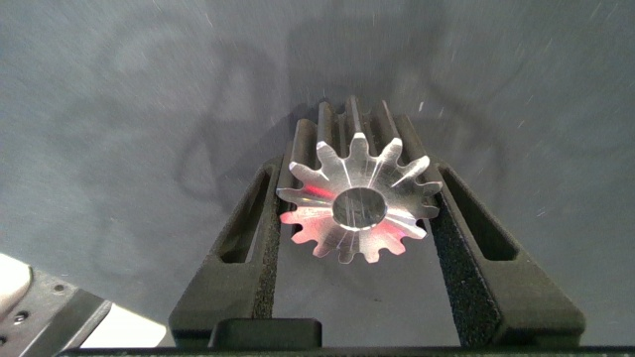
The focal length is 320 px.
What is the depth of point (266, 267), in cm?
7.8
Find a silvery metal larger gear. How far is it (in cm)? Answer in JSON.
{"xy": [358, 199], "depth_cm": 10.1}
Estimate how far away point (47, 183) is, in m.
0.154
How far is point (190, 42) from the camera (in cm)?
11.9
